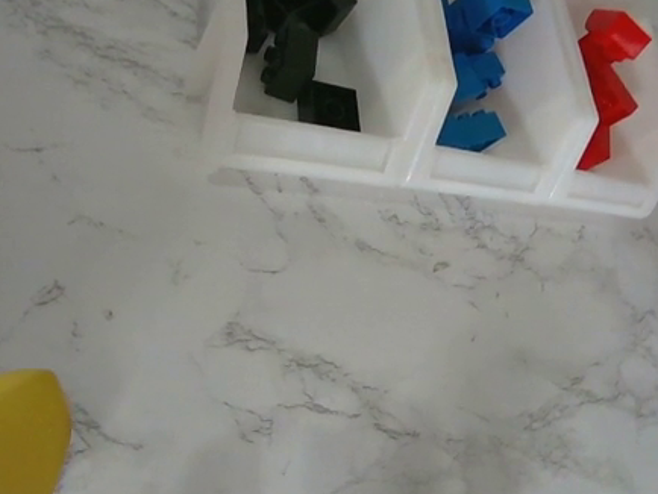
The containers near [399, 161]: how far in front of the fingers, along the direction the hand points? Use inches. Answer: 9.7 in
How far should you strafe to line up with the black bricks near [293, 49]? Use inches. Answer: 1.7 in left
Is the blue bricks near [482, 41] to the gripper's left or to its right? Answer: right
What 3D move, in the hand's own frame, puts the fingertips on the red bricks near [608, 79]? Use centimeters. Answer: 17.9 cm right / 5.3 cm down / 37.1 cm forward
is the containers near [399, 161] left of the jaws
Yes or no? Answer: no
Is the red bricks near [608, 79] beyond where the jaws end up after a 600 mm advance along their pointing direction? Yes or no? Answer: no
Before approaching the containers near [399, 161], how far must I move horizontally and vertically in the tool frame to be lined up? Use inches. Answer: 0.7 in right / 2.6 in down
